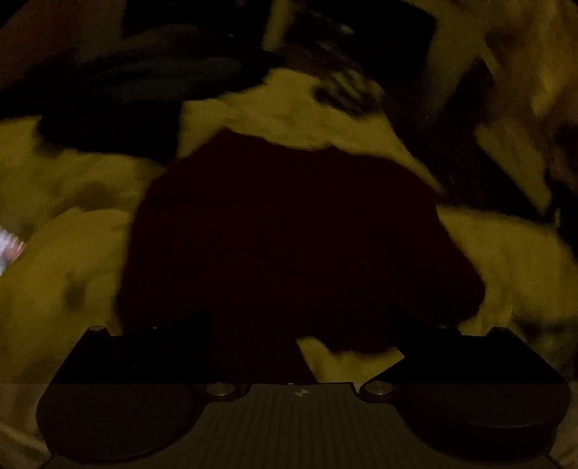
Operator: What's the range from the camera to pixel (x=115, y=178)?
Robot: 28.1 cm
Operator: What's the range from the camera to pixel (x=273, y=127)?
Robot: 68.0 cm
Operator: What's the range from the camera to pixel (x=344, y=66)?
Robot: 182.3 cm
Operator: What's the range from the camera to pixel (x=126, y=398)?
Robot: 5.1 cm
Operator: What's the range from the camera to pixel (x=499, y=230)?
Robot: 35.5 cm
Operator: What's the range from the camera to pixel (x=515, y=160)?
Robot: 89.0 cm
